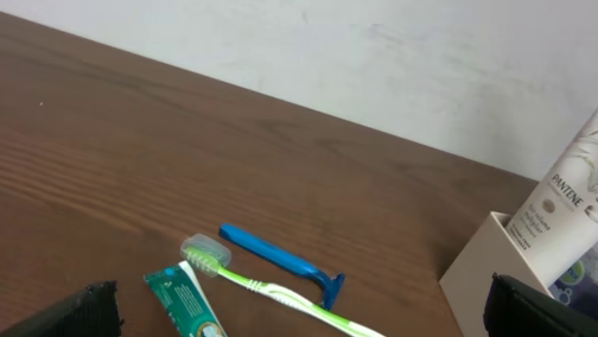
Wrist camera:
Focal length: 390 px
(1) The surface at <228, 115> further away than the surface at <382, 298>?
Solution: Yes.
(2) depth check: the surface at <590, 229> beyond the surface at <349, 106>?
Solution: No.
(3) For this image, determine the depth of the surface at <248, 48>. Answer in inches.
Solution: 23
(4) What depth would a depth sensor at the camera report for the surface at <166, 25> (inches)?
Solution: 22
(5) How far from the camera would you say the surface at <221, 6> is (inches)?
Solution: 22
(6) Tell me the distance between the surface at <382, 298> and the surface at <248, 48>. Answer in inches.
Solution: 16
(7) Measure the surface at <221, 6> to the surface at <166, 25>, straight line. Answer in inches.
Solution: 4
